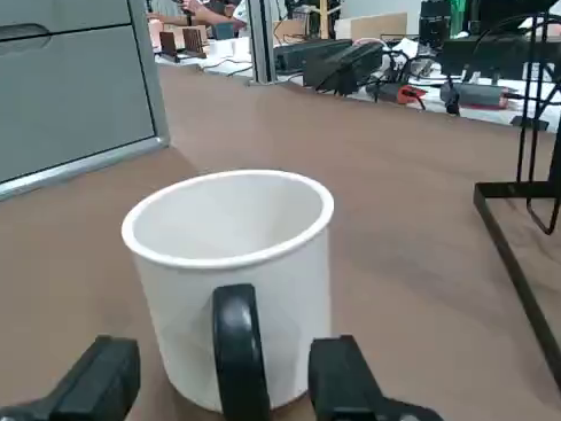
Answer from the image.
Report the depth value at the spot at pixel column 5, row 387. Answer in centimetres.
22.8 cm.
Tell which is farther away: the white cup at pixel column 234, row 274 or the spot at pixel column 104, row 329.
The spot at pixel column 104, row 329.
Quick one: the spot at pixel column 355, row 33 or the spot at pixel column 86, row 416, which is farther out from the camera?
The spot at pixel column 355, row 33.
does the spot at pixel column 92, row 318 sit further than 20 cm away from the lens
Yes.
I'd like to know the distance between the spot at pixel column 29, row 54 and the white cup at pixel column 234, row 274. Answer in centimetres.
45.3 cm.
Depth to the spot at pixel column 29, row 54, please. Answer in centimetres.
47.5 cm.
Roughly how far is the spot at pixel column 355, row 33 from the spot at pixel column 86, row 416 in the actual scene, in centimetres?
158.6 cm.
